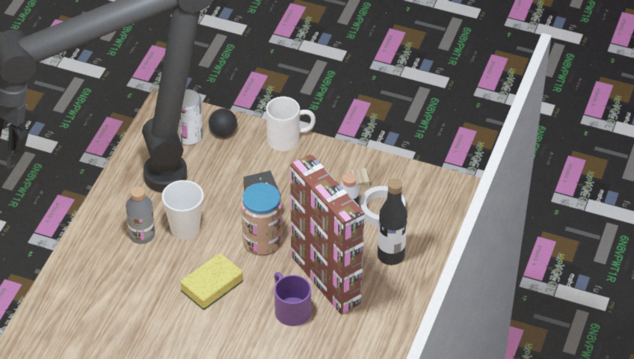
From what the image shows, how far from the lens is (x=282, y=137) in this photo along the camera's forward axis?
4.023 m

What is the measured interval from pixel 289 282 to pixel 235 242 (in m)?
0.206

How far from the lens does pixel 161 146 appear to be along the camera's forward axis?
3.861 m

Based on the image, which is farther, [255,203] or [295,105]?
[295,105]

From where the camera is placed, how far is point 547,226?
4.942 metres

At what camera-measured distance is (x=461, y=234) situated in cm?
327.5

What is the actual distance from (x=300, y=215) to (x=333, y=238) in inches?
4.95

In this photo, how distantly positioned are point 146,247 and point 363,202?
49.1cm

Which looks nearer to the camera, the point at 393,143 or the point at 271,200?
the point at 271,200

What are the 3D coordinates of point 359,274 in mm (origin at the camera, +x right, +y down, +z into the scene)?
(90, 199, 3678)

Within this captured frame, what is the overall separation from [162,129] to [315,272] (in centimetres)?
46.2

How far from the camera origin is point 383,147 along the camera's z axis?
5.141m

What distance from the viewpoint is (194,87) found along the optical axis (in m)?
5.304

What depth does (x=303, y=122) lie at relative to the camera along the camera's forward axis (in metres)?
5.208

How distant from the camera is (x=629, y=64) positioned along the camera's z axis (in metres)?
5.382

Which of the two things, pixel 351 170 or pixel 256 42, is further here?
pixel 256 42

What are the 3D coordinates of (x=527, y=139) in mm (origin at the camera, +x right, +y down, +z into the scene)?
(443, -84, 3718)
